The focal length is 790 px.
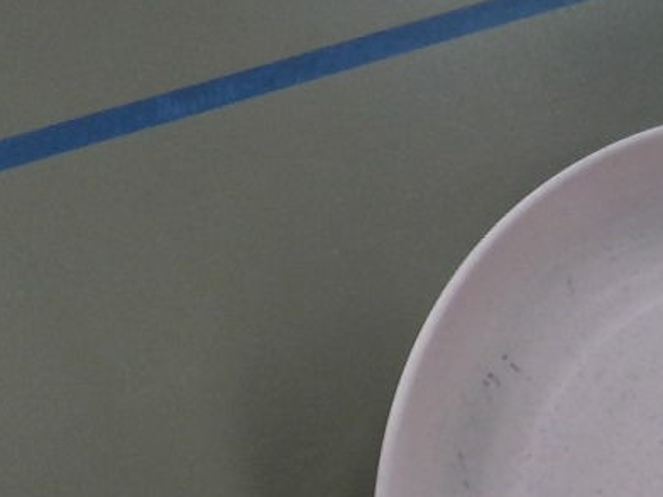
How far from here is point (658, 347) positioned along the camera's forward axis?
20.5 centimetres

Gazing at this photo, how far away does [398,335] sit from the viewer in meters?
0.217

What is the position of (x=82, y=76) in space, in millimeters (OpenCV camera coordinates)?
(-76, -52, 241)

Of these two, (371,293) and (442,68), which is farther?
(442,68)

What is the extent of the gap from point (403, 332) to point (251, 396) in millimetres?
45

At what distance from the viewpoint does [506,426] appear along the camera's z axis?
0.193m

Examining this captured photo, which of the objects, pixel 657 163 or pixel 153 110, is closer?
pixel 657 163

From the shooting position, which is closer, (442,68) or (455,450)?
(455,450)

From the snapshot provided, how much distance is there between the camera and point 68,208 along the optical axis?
22.6 cm

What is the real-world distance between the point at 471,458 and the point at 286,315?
0.208ft

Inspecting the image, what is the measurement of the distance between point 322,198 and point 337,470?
7.7 cm

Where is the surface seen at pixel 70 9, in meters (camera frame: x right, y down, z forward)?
(-0.082, -0.075, 0.249)

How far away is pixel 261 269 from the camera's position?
0.727 feet

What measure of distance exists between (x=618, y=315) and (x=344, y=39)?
11.8 cm

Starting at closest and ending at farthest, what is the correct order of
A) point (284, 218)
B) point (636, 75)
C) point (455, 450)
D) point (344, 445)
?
point (455, 450)
point (344, 445)
point (284, 218)
point (636, 75)

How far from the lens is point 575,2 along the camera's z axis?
0.845ft

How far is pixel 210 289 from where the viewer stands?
219 mm

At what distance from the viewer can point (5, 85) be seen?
0.239 metres

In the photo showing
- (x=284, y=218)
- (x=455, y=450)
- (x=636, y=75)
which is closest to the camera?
(x=455, y=450)

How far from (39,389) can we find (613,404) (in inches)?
5.88

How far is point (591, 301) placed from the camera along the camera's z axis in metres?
0.205

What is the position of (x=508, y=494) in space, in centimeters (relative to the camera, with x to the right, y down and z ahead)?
(4.3, 6.0, 18.9)

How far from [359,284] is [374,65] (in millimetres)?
72
